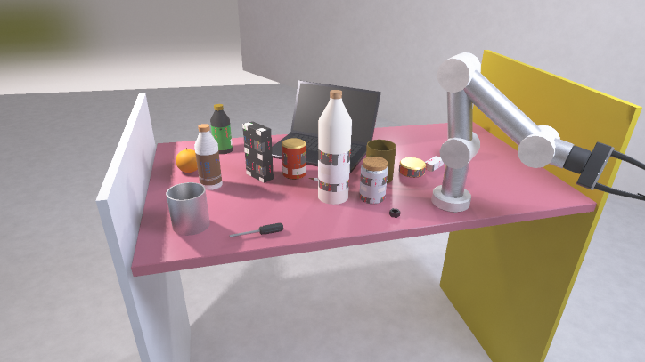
Estimate depth: the mug at (188, 211). Report lengths in metres. Roughly is fine.
1.1

From this vantage point, how far off is the can at (412, 167)? Report lengths in metres. Roughly is fine.
1.4

Let me know the depth of the bottle at (221, 129). Report lengths in metres. Roughly is fine.
1.5

Which is nearer in depth, pixel (404, 170) or pixel (395, 232)?
pixel (395, 232)

distance pixel (583, 165) and the can at (412, 167)
Report lengths in metres. Roughly is fine.
0.5

Need to know the nearer one: pixel (360, 112) or pixel (453, 73).
pixel (453, 73)

